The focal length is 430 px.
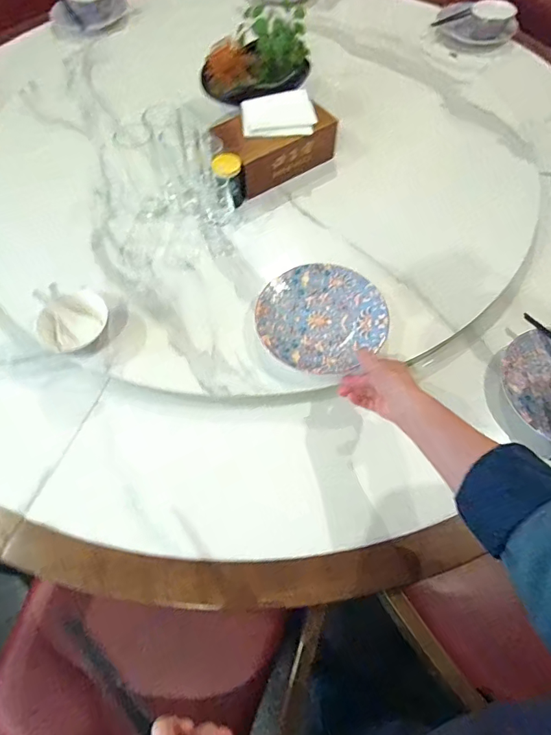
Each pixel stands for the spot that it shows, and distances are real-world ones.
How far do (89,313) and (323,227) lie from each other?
1.438 ft

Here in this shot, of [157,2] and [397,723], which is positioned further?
[157,2]

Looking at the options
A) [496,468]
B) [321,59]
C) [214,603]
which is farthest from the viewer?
[321,59]

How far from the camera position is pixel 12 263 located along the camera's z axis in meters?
0.785

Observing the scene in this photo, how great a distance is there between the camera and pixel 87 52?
3.789 feet

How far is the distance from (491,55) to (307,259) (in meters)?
0.870

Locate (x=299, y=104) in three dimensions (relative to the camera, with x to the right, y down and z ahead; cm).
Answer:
(4.7, -50.7, 83.7)

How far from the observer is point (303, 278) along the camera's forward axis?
732mm

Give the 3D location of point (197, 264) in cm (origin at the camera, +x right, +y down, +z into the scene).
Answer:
(-14.0, -18.5, 77.8)

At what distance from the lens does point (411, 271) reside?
758 millimetres

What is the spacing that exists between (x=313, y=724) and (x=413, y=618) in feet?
0.636

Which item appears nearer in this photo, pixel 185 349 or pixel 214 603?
pixel 214 603

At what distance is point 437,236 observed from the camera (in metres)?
0.783

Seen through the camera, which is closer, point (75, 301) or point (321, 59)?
point (75, 301)

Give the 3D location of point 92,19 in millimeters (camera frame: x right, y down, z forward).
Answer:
(-492, -934, 1168)

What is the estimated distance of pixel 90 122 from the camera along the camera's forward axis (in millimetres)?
967

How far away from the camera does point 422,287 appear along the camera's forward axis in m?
0.751

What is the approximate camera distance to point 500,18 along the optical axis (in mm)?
1105

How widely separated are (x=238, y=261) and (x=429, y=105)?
0.591 m

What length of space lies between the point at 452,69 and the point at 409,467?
1049mm

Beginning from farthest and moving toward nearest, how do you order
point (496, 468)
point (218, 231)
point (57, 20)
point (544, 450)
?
point (57, 20)
point (218, 231)
point (544, 450)
point (496, 468)

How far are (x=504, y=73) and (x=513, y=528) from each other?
123.3cm

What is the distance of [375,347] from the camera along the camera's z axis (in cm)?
65.8
